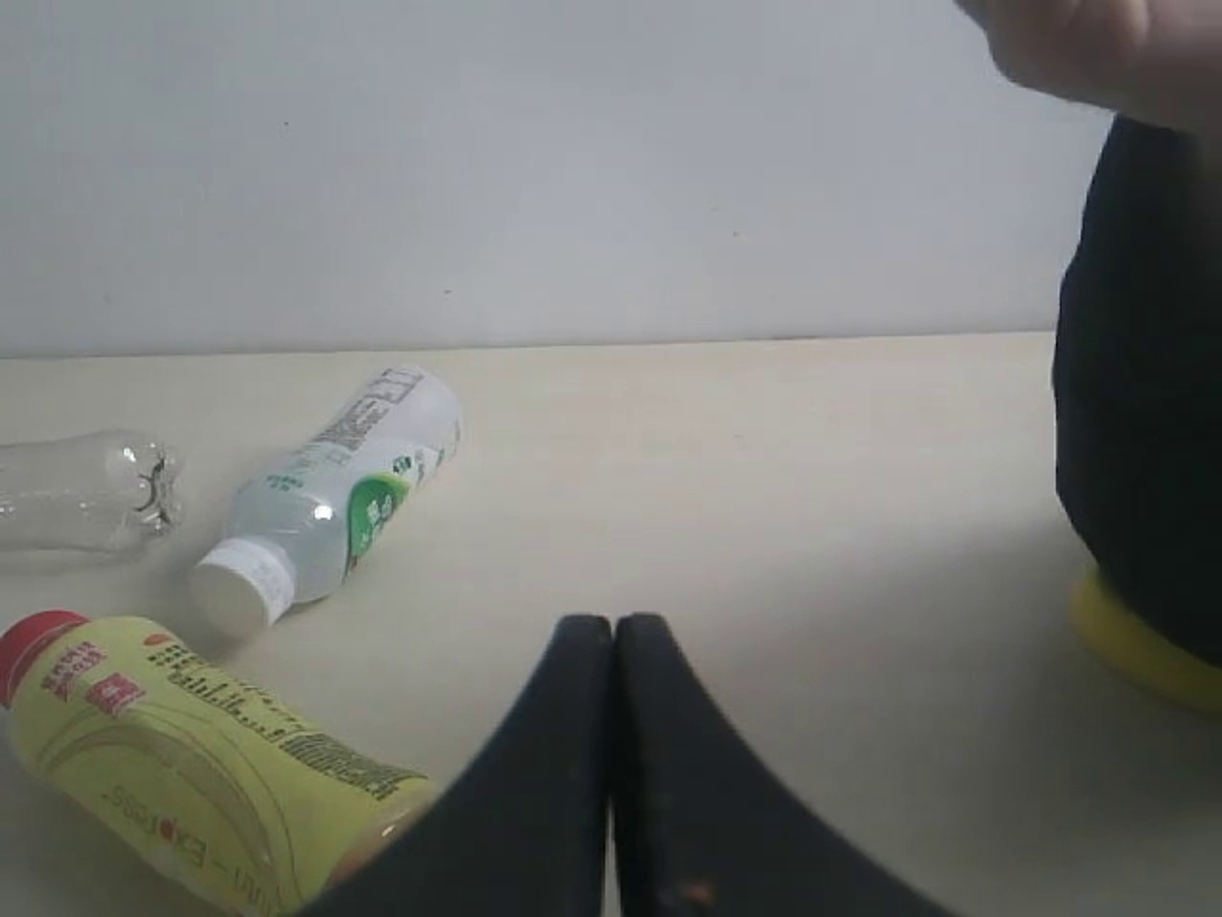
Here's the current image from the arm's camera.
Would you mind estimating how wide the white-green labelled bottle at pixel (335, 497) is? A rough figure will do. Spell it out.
Sixty millimetres

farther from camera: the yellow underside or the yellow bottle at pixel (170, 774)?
The yellow underside

